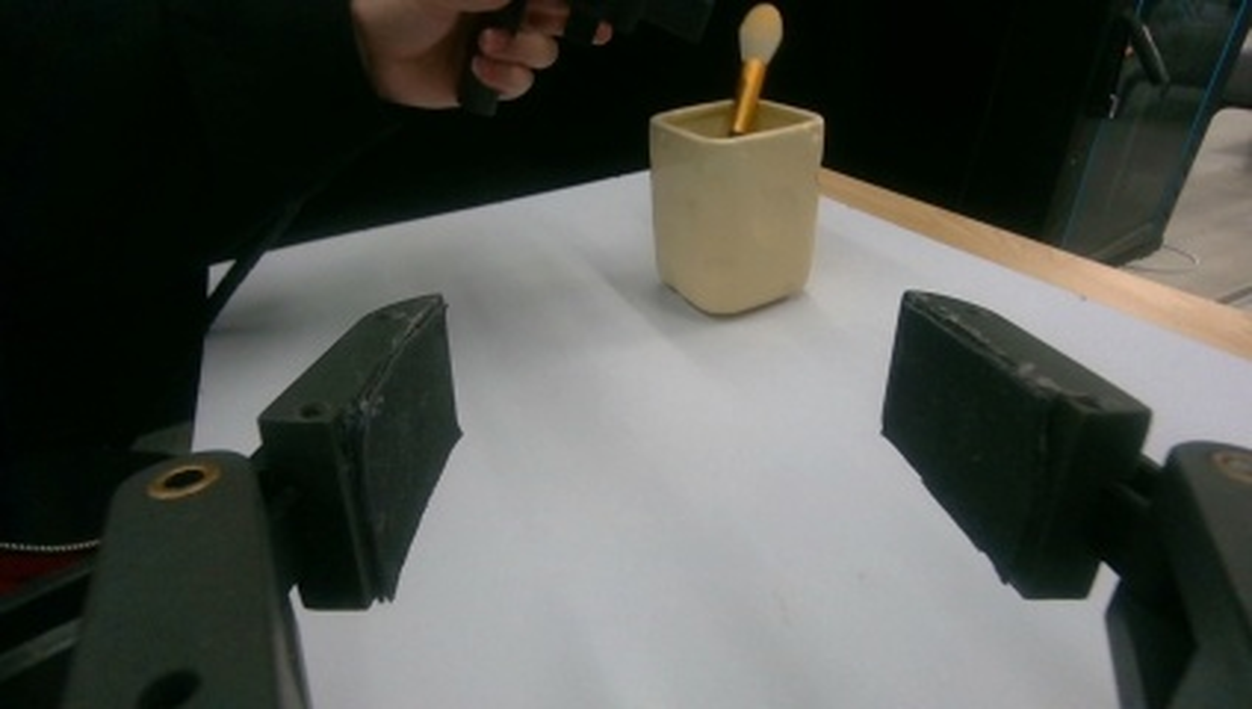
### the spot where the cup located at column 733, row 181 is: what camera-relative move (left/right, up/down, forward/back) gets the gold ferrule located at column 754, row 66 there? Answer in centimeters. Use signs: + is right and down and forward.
-1.9, 8.0, -3.9

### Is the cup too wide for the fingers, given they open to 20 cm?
No.

